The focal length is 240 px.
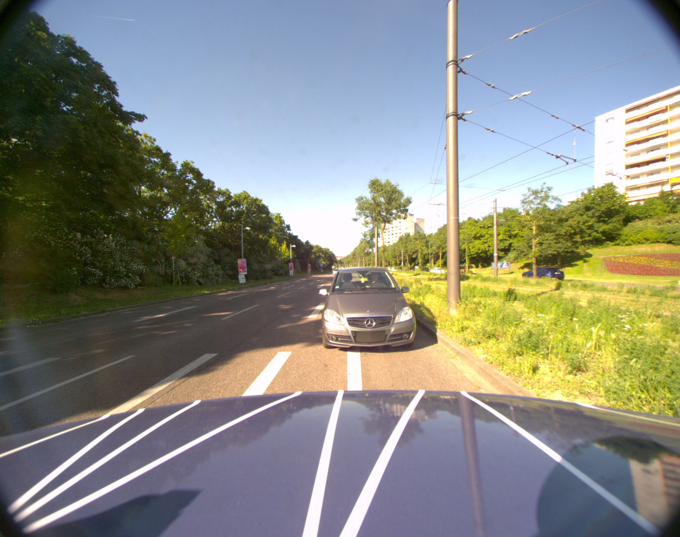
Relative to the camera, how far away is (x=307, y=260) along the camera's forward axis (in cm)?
7597

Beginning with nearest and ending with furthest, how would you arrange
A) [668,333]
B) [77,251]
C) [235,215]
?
[668,333] < [77,251] < [235,215]

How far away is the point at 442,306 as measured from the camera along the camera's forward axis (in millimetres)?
7776

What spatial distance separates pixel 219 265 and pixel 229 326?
23850 mm

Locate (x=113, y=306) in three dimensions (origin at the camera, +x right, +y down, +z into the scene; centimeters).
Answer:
(-1096, 169, 1151)

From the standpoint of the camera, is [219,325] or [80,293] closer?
[219,325]

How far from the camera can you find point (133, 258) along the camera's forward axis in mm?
16802

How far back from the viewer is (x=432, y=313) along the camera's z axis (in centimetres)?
639

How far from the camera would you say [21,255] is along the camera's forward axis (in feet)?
37.2

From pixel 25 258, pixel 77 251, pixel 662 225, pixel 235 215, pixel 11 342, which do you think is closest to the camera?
pixel 11 342

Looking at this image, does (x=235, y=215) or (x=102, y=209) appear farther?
(x=235, y=215)

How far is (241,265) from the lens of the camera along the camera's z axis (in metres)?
25.0

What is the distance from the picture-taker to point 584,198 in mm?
36538

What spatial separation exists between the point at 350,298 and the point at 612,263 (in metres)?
43.5

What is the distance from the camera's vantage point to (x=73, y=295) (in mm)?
11978

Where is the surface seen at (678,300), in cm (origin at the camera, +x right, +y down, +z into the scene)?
(1428, 124, 1012)

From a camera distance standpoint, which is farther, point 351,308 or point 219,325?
point 219,325

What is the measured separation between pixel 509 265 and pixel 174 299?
44.2 m

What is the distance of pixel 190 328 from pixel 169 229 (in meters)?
15.3

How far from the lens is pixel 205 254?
25792 mm

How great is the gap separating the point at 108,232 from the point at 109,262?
4213 mm

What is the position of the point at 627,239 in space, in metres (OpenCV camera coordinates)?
(40.88, -4.56, 34.06)

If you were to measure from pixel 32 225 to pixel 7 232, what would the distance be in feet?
3.63
